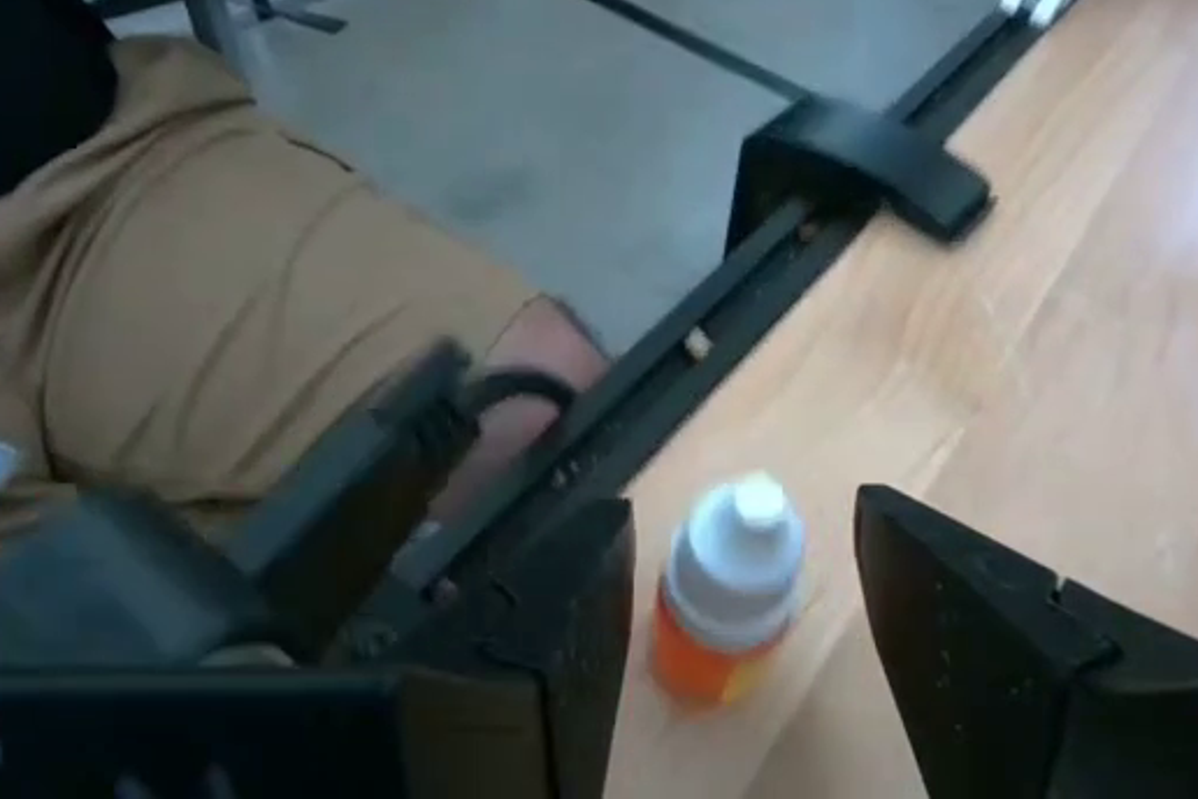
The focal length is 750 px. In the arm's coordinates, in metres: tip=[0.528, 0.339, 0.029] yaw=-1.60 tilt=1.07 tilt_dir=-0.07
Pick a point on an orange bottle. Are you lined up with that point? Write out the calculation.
Orange bottle: pixel (725, 591)
Spot straight below the gripper: (726, 585)
Error right in the image ≈ -0.005 m
Error up in the image ≈ -0.018 m
Image right, in the arm's axes = (cos(yaw), sin(yaw)) = (cos(-1.60), sin(-1.60)) = (-0.029, -1.000)
Image up, in the arm's axes = (-sin(yaw), cos(yaw)) = (1.000, -0.029)
Move = error right * image right + error up * image up = -0.005 * (-0.029, -1.000) + (-0.018) * (1.000, -0.029) = (-0.018, 0.006) m
Goal = tip + move = (0.528, 0.339) + (-0.018, 0.006) = (0.510, 0.345) m
Length of the move = sqrt((-0.018)^2 + 0.006^2) = 0.019 m
Lined up (within 0.02 m)? 0.019 < 0.02, so yes
